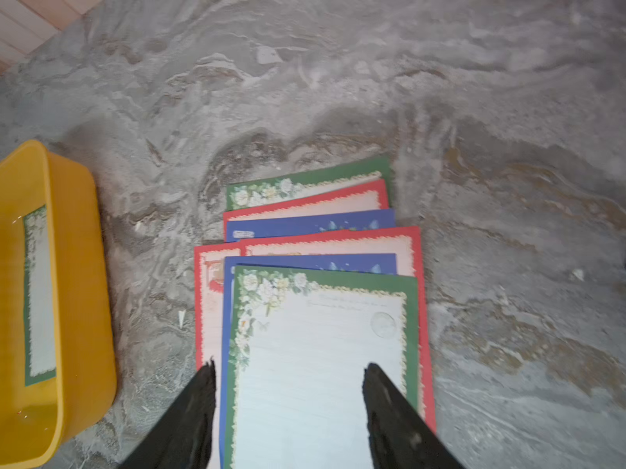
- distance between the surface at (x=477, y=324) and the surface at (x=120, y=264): 39.8 centimetres
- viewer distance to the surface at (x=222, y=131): 29.8 centimetres
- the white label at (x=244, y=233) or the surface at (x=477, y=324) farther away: The white label at (x=244, y=233)
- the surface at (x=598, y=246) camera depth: 19.1 centimetres
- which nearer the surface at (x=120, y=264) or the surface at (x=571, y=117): The surface at (x=571, y=117)
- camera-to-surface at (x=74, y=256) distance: 28.7 centimetres
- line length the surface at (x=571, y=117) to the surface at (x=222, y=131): 30.7 centimetres
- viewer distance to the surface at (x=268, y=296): 25.8 centimetres
